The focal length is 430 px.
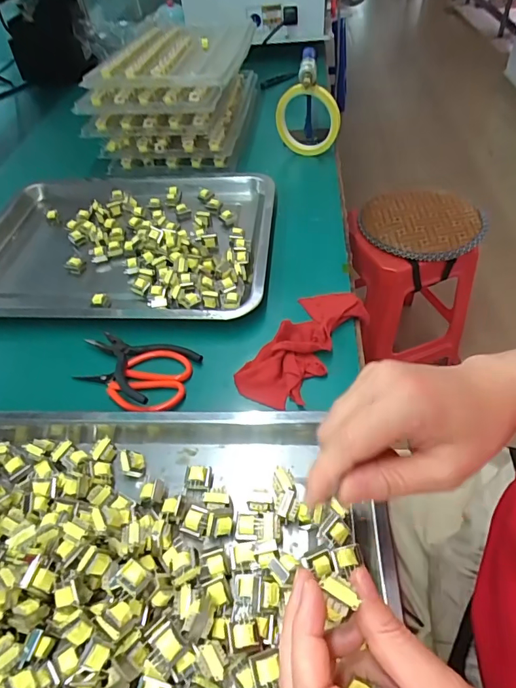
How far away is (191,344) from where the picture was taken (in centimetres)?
44.2

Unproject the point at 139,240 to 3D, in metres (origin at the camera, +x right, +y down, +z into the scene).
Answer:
(-0.145, -0.126, 0.525)

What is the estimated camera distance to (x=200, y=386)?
1.366 feet

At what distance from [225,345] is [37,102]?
96.1 cm

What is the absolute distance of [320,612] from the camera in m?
0.20

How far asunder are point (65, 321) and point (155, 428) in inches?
6.94

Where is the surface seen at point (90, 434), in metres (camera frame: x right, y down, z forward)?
(-0.150, 0.081, 0.386)

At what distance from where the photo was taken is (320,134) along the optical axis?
70.5cm

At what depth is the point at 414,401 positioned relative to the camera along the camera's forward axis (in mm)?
213

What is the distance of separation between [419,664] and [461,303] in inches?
40.00

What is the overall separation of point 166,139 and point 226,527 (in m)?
0.57

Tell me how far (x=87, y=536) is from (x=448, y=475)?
23.2 cm

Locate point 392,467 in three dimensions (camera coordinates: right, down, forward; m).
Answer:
(0.070, 0.064, 0.224)

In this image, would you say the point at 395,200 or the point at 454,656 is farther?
the point at 395,200

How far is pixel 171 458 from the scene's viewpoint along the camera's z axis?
1.193 ft

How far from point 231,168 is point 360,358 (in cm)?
40.4

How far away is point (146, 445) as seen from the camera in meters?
0.37

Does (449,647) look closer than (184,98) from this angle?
Yes

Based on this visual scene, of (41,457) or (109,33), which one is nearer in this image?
(41,457)

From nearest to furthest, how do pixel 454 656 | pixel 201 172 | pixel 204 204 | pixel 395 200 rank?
pixel 454 656 → pixel 204 204 → pixel 201 172 → pixel 395 200

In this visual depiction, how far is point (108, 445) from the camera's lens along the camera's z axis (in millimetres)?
358

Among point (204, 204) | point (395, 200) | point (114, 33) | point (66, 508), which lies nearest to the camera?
point (66, 508)

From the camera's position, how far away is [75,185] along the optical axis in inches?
25.61
